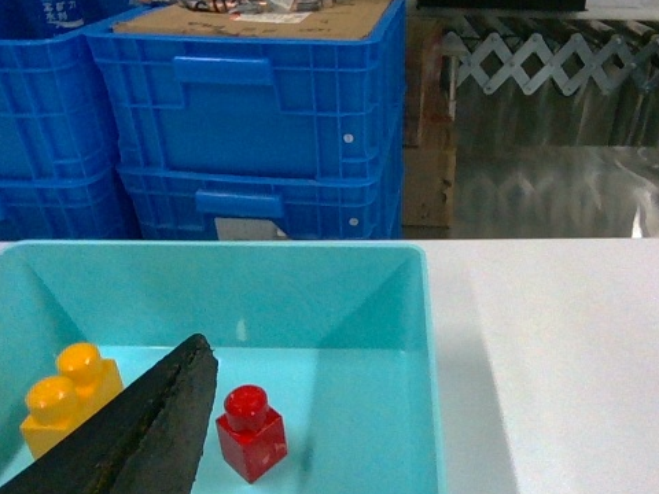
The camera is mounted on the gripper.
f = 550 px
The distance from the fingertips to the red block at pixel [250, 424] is 27 centimetres.
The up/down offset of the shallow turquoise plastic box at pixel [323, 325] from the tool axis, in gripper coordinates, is 22 centimetres down.
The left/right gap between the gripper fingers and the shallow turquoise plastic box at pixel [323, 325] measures 7 centimetres to the left.
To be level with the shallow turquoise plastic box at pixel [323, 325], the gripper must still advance 26 centimetres.
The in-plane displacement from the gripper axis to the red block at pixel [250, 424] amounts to 10 centimetres to the left and 21 centimetres down.
